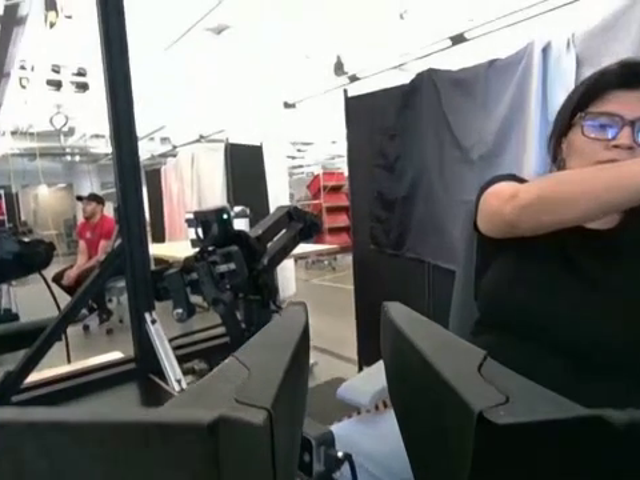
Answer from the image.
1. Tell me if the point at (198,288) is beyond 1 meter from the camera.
no
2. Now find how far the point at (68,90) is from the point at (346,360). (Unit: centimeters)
The distance is about 341.3 centimeters.
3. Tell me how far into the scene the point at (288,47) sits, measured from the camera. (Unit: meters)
Close to 4.358 meters.
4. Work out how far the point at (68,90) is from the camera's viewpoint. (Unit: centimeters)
About 384.4 centimeters.
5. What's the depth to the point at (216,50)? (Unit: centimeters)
Its depth is about 428.5 centimeters.
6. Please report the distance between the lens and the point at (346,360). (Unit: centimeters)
Maybe 306.3 centimeters.
